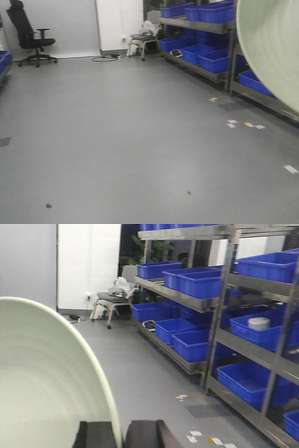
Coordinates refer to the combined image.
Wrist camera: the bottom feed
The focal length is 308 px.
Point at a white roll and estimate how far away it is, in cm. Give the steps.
Pixel: (260, 324)
Edges: (248, 323), (269, 323)
Size in the image = 269 - 248 = 21 px
Real size: about 14.1 cm
Depth = focal length * real size / size in the image = 308 * 14.1 / 21 = 206.8 cm
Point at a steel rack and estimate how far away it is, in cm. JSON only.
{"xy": [217, 312], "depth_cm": 239.3}
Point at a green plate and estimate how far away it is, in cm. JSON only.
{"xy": [3, 405], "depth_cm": 18.2}
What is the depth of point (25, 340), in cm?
17.5
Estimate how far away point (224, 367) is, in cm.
239.5
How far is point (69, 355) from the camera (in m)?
0.157
